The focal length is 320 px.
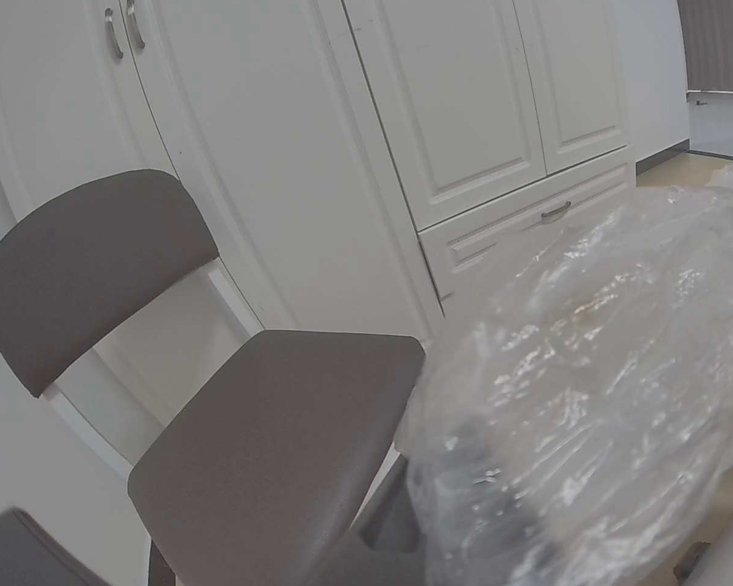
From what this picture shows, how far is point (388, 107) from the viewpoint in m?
0.570

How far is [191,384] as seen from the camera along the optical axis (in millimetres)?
728

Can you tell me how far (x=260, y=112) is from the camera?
53.1cm

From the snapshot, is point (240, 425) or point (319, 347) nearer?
point (240, 425)

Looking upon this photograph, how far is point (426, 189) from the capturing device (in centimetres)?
66.0

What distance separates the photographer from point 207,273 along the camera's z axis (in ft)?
1.870

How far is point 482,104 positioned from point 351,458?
27.97 inches

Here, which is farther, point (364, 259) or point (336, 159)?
point (364, 259)

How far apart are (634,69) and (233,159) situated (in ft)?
6.938

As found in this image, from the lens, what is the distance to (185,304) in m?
0.649

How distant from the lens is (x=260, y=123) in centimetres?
54.0

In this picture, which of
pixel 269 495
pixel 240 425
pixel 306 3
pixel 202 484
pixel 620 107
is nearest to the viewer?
pixel 269 495

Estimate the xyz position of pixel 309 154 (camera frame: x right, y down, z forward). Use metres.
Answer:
(-0.117, -0.262, 0.583)

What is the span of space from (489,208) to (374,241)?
289mm

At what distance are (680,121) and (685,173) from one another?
575 millimetres

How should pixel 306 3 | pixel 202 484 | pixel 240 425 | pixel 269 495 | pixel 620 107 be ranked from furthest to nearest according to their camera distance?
1. pixel 620 107
2. pixel 306 3
3. pixel 240 425
4. pixel 202 484
5. pixel 269 495

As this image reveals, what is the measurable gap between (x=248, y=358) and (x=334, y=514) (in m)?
0.340

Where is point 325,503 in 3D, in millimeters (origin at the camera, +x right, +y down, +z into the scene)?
(-44, 187, 259)

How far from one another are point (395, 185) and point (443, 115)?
0.186 m

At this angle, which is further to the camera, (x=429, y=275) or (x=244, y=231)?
(x=429, y=275)

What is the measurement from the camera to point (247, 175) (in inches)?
22.69

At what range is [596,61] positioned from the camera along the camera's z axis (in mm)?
579

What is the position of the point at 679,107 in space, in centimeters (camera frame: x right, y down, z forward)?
(211.7, -131.2, 126.4)
